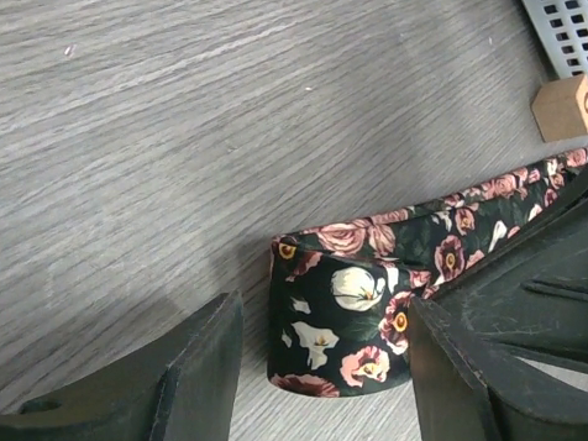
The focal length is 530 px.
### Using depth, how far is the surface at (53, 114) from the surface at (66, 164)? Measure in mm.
13

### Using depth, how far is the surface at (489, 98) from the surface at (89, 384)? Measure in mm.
280

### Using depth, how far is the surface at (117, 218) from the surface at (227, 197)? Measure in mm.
37

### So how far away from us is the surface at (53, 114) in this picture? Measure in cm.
14.1

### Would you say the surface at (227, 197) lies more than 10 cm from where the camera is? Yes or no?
yes

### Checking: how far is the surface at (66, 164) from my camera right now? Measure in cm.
14.2

